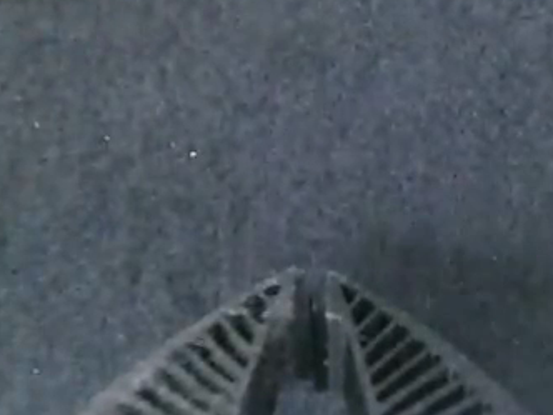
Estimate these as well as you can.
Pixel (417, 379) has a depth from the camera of 10 cm.
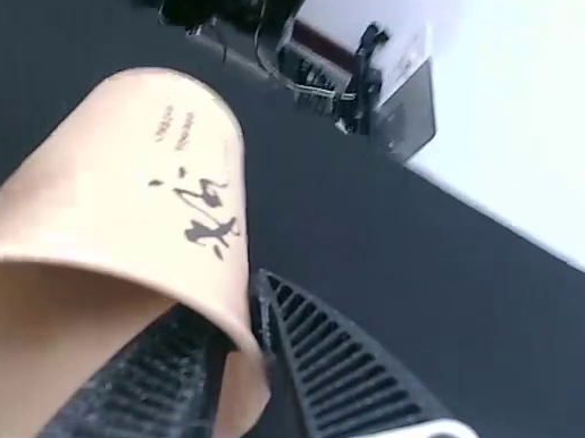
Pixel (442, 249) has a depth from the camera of 31 cm.
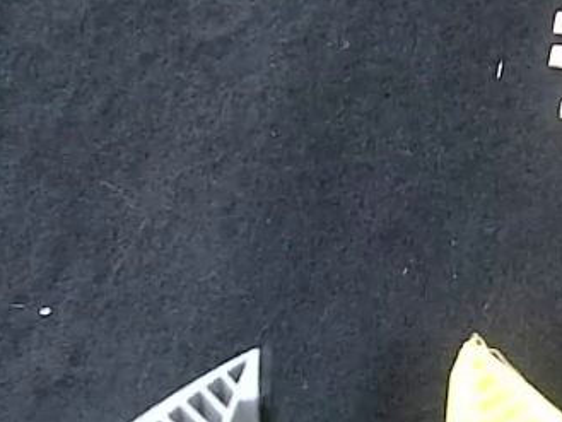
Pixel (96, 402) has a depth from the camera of 16 cm.
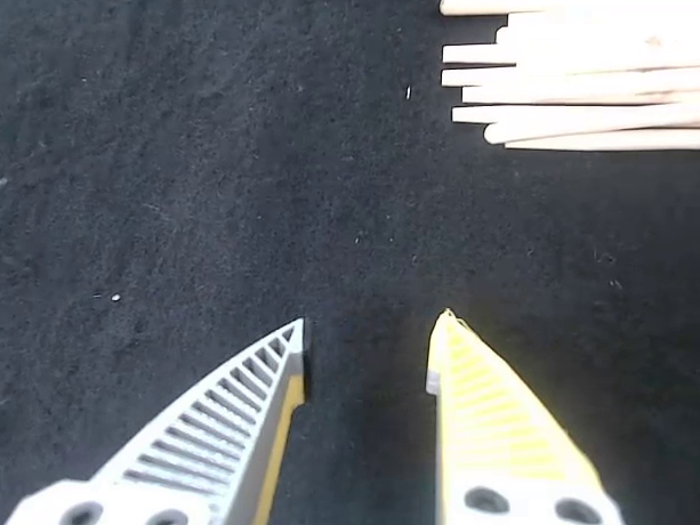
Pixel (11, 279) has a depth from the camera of 17 cm.
